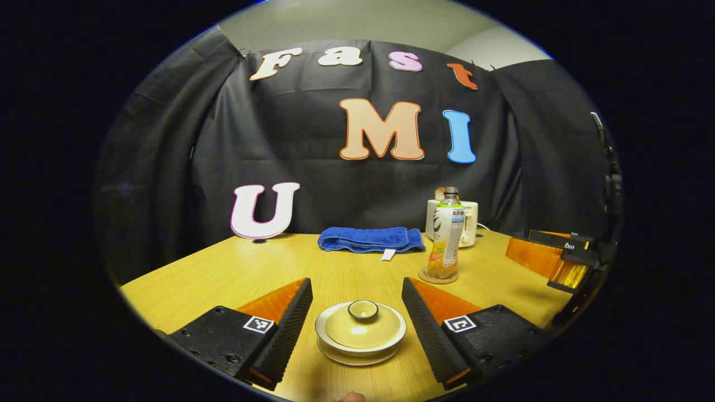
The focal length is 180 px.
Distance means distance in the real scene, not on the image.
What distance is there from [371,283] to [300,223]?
19.41 inches

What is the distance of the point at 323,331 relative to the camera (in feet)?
0.364

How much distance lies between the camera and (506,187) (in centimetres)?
63.8

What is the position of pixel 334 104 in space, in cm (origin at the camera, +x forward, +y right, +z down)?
(66.5, -9.8, -49.5)

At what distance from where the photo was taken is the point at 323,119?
673 mm

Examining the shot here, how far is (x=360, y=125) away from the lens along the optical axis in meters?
0.660

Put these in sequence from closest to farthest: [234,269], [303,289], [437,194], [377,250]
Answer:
[303,289]
[234,269]
[377,250]
[437,194]

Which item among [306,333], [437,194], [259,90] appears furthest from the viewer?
[259,90]

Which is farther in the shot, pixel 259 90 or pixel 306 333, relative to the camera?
pixel 259 90

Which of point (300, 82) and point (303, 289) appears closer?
point (303, 289)

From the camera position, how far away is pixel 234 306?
0.585 ft

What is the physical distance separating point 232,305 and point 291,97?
0.901m

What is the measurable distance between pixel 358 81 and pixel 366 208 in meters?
0.674

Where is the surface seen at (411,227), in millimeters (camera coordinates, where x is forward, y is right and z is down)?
(705, 224, 108)

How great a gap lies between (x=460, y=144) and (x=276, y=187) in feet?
2.709

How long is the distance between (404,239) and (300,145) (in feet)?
1.910

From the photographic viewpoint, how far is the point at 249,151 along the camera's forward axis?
0.673 meters

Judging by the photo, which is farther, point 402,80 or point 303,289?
point 402,80

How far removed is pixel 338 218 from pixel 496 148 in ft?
2.777

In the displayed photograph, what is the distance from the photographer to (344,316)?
12.4 cm

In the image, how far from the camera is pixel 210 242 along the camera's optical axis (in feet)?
1.889

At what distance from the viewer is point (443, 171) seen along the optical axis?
2.224 feet

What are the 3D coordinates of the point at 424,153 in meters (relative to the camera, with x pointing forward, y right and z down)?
(0.674, 0.278, -0.237)
